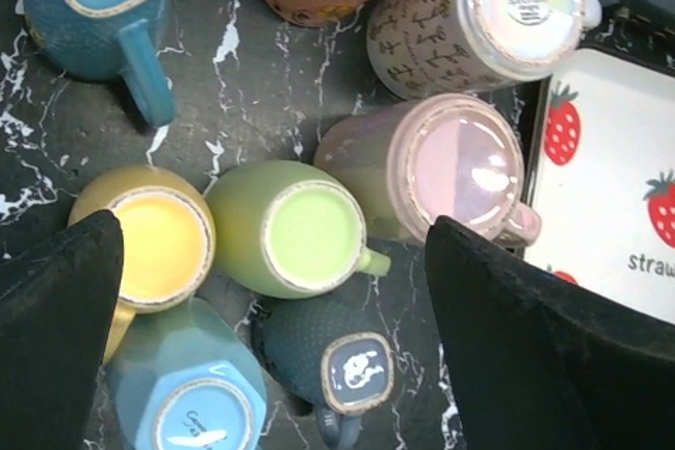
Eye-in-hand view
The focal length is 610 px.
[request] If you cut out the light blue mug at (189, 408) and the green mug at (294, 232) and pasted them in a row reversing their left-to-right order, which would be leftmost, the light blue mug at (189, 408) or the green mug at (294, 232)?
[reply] the green mug
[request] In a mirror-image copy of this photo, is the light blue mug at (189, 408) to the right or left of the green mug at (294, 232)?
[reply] right
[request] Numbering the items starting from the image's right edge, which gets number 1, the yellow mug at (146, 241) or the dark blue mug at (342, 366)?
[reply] the dark blue mug
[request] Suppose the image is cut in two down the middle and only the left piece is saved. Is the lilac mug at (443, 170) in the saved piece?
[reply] no
